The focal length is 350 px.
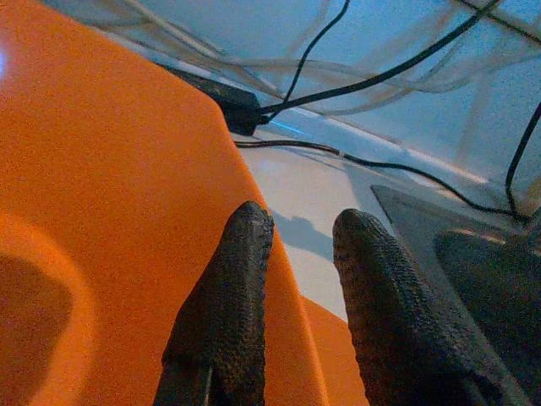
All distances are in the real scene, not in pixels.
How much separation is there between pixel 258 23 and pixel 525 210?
437 mm

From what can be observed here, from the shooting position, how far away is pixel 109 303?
14.5 cm

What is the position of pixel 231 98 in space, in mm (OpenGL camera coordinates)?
(-44, 110, -351)

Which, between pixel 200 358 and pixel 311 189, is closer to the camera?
pixel 200 358

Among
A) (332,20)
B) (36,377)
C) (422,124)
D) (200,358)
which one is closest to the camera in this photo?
(200,358)

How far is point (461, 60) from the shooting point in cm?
38.2

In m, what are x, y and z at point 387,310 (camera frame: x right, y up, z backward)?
(0.021, -0.019, -0.064)

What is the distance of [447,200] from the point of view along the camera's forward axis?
0.464m

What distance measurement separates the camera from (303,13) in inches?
13.86

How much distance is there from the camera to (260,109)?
1.194ft

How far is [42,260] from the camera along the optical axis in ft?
0.492

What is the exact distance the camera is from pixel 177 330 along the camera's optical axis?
2.43 inches

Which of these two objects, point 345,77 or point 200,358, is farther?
point 345,77

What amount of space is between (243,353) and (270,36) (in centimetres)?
36.8

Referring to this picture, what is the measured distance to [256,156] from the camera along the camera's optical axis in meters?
0.342

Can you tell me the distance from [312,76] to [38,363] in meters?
0.351

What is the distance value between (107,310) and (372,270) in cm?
11.8

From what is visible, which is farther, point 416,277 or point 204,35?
point 204,35

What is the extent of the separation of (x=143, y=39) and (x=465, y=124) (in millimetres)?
392

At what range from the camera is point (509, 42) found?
370 mm

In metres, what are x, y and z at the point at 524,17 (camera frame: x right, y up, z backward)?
(0.257, 0.195, -0.352)

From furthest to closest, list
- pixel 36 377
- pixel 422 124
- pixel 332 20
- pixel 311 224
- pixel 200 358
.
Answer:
pixel 422 124 > pixel 332 20 > pixel 311 224 > pixel 36 377 > pixel 200 358

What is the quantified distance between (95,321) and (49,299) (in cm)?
2.1
